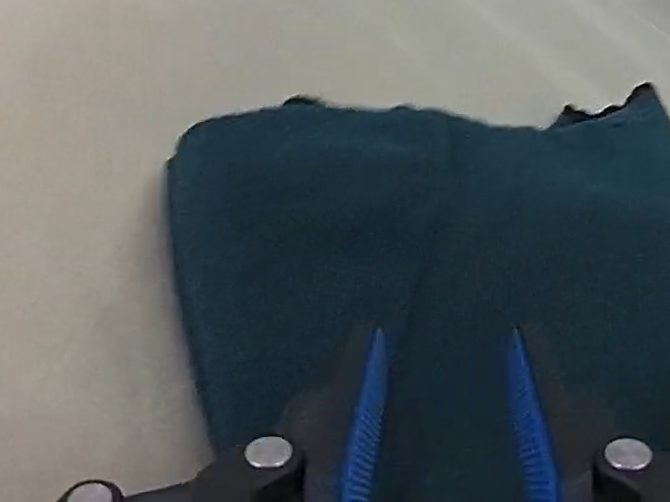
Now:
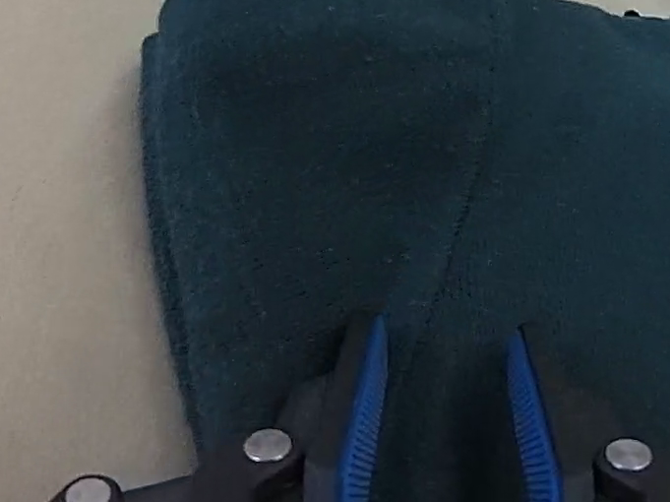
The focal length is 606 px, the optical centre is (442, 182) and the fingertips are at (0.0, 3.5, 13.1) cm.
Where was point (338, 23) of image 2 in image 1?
[309, 154]
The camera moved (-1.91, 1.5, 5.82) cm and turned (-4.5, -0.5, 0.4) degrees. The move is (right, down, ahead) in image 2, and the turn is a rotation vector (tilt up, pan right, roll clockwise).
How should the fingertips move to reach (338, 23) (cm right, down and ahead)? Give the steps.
In image 1: (309, 154)
Lens distortion: small
With the camera's turn undone = (309, 154) rotated by (4.5, 0.5, -0.4) degrees = (313, 107)
Disparity in y = 107 − 23 = 84 px
Pixels from centre = 107 − 182 = -75 px
Depth = (focal length × move down − pixels from centre × move ahead) ÷ disparity = (606 × 1.5 − (-75) × 5.82) ÷ 84 = (909 − (-436.5)) ÷ 84 = 1345.5 ÷ 84 = 16.0 cm
Right of the camera ≈ -2.8 cm
Down from the camera ≈ -4.4 cm
From the fingertips = (right, down, depth) − fingertips = (-2.8, -4.4, 16.0) − (0.0, 3.5, 13.1) = (-2.8, -7.9, 2.9) cm
Between the fingers? no
